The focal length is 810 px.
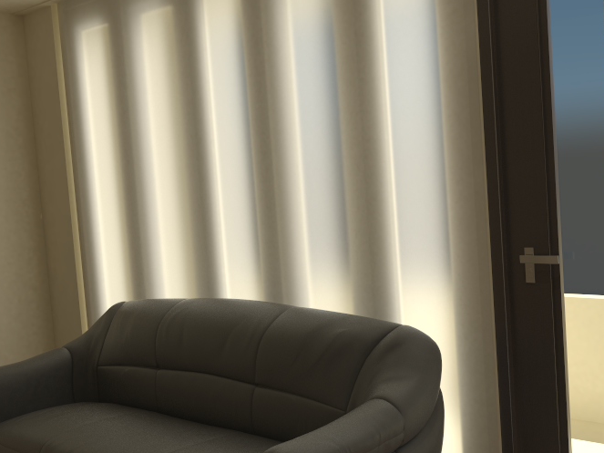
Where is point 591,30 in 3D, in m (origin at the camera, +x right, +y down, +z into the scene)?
(0.99, -0.67, 2.71)

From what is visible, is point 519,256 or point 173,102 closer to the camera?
point 519,256

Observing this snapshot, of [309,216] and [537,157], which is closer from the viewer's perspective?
[537,157]

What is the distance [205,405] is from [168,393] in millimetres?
266

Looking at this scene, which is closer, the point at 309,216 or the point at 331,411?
the point at 331,411

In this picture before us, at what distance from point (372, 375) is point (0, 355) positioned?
303cm

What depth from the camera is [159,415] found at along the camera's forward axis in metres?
3.65

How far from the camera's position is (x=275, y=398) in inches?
127

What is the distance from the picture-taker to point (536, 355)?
2935 millimetres

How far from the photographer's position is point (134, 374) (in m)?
3.92

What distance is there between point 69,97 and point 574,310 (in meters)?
3.32

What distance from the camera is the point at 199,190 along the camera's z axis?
4155mm

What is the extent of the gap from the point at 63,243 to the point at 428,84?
293cm

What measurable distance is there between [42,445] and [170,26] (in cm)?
211

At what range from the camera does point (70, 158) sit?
508cm

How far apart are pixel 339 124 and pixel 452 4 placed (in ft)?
2.37

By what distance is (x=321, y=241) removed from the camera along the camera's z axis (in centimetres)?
360

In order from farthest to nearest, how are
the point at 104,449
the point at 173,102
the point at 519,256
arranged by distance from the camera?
1. the point at 173,102
2. the point at 104,449
3. the point at 519,256

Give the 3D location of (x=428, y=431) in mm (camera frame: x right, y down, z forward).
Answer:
(456, 740, 2880)

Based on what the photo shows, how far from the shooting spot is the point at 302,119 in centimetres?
361

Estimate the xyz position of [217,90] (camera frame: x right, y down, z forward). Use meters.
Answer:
(-0.41, -0.66, 3.99)

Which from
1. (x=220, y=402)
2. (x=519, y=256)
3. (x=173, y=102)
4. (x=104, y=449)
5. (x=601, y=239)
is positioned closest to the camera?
(x=601, y=239)

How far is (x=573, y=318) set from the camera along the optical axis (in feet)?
9.36
